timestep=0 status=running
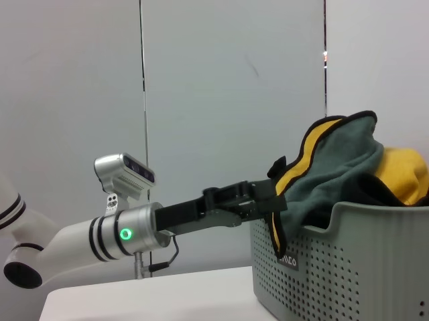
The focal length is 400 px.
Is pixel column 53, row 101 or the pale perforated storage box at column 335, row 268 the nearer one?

pale perforated storage box at column 335, row 268

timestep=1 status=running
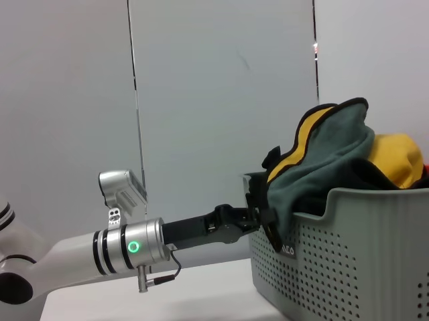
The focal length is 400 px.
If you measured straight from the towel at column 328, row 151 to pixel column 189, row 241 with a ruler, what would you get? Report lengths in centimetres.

20.5

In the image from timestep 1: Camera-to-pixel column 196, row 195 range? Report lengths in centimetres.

83.2

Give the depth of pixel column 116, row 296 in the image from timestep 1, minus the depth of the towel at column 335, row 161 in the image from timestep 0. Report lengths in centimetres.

19.3

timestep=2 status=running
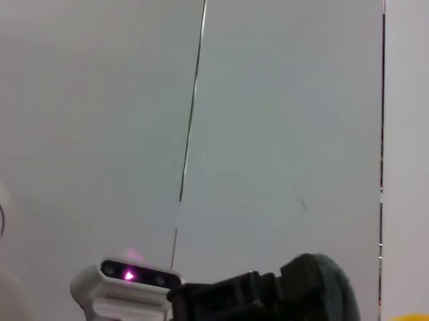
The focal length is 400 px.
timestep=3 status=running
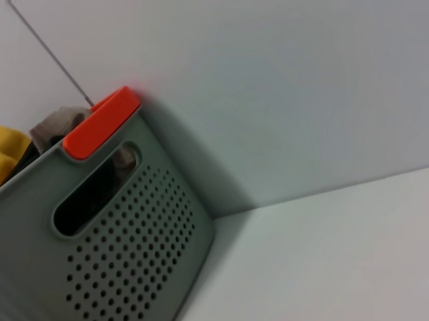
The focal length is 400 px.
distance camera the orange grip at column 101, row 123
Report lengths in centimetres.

36.0

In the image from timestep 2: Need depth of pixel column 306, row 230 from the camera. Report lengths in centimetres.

74.0

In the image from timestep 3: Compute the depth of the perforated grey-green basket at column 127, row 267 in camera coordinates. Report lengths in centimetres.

35.1

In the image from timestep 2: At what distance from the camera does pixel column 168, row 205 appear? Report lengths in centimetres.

68.9

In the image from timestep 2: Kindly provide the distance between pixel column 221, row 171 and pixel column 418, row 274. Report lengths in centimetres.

36.9

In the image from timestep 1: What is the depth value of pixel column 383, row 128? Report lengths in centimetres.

71.5

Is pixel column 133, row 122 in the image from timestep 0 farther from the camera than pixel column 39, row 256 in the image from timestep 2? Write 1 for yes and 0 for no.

1

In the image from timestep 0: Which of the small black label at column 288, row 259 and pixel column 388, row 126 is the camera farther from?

pixel column 388, row 126

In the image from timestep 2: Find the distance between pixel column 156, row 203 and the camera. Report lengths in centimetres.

68.4

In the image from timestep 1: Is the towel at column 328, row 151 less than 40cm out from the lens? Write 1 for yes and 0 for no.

0

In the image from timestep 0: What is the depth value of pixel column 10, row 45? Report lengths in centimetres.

68.7

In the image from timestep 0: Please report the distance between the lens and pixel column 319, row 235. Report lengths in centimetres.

46.6

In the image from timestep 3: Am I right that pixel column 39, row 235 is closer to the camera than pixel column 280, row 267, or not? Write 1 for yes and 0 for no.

1

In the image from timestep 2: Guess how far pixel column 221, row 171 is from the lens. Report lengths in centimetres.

71.5

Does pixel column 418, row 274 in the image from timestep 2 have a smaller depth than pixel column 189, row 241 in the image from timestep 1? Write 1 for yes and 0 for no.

0

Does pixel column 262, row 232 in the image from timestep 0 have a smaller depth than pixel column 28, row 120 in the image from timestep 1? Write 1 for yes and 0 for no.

1

